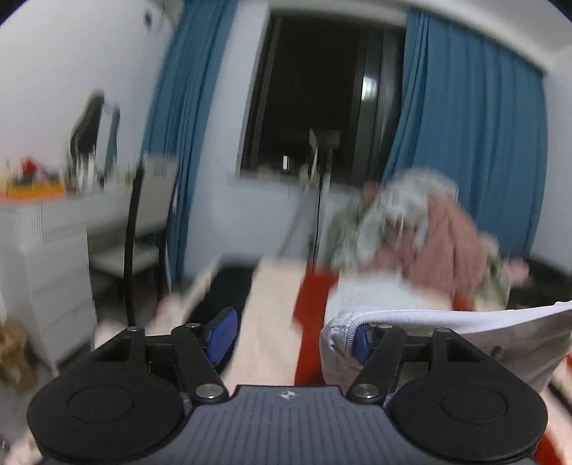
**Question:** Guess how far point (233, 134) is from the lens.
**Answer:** 1.72m

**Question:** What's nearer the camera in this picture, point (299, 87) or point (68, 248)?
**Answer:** point (68, 248)

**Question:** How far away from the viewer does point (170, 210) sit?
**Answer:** 1.37m

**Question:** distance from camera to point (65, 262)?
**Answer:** 0.79m

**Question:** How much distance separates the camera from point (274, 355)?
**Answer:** 0.38m

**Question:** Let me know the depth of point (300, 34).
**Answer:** 1.54m

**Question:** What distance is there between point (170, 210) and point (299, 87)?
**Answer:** 1.24m

